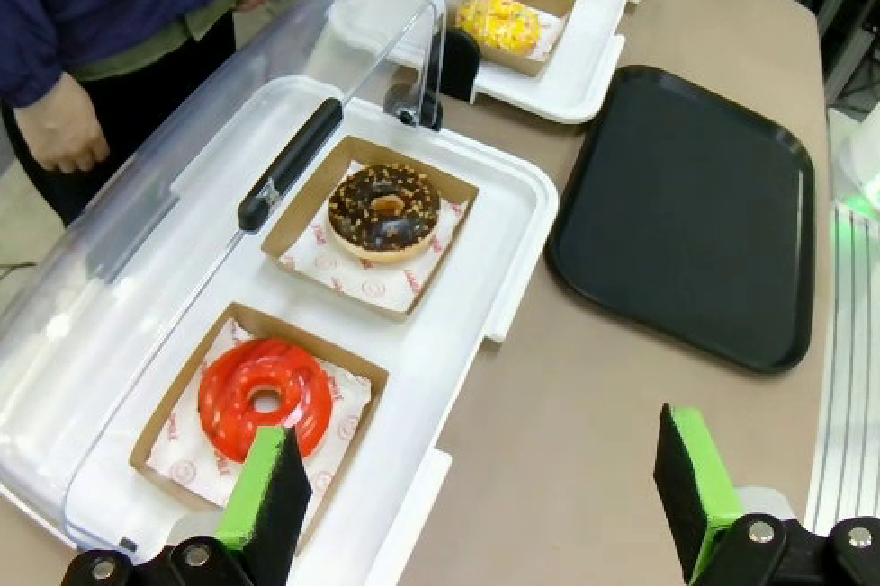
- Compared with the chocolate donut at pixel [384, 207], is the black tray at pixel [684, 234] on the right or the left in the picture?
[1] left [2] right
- 2
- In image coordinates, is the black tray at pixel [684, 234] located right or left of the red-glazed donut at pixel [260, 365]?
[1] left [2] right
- 2
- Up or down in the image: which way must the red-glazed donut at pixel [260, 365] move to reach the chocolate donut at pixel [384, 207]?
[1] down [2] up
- 2
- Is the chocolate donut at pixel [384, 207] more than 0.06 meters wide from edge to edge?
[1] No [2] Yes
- 2
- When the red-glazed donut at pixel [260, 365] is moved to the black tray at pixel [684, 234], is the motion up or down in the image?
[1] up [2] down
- 1
